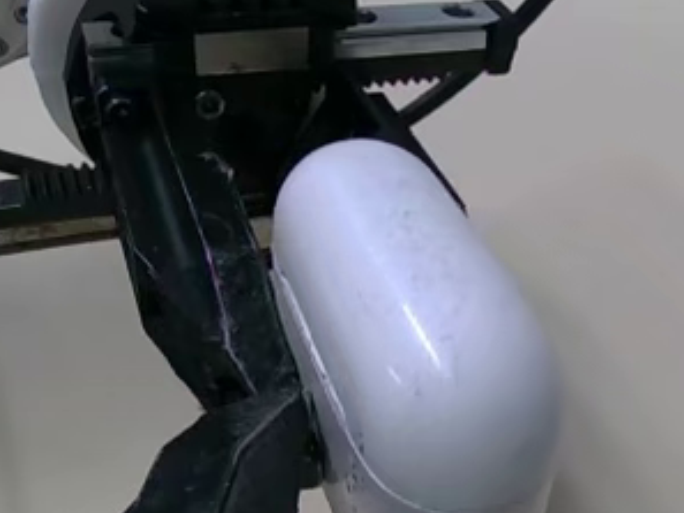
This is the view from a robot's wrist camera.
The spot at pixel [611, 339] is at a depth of 27.6 cm.
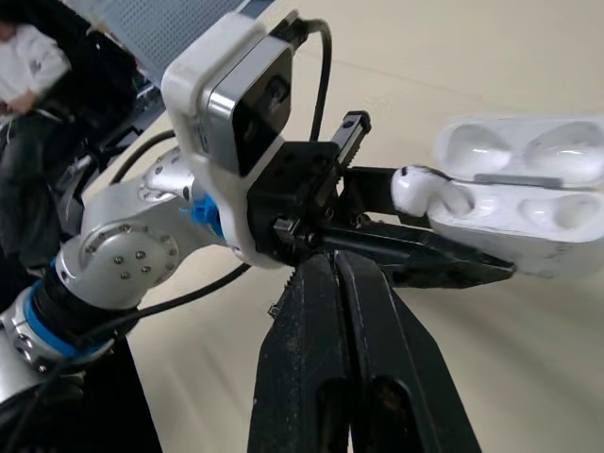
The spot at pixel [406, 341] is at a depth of 6.4 cm.
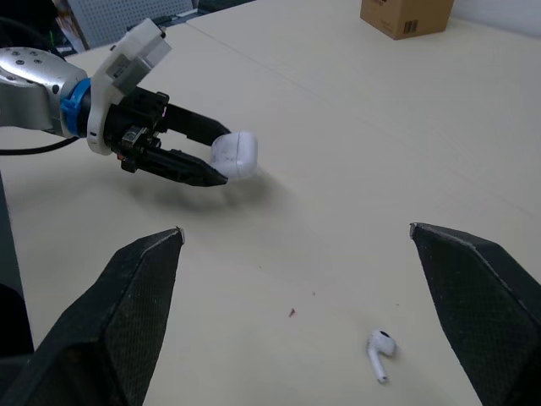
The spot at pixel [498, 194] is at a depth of 31.6 cm.
